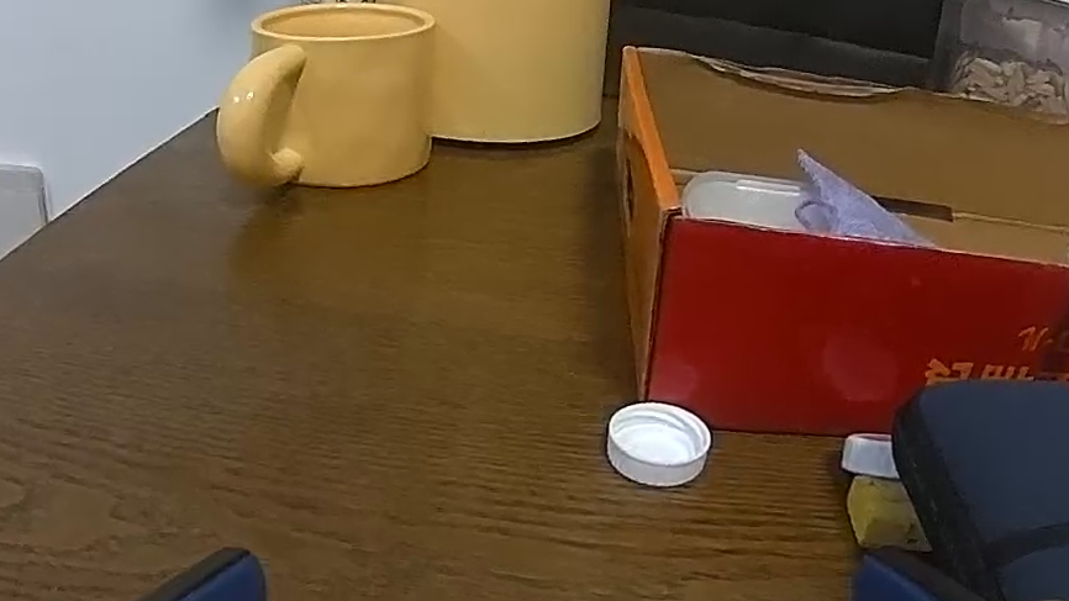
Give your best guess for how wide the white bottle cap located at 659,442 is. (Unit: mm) 30
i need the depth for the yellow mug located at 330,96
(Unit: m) 0.420
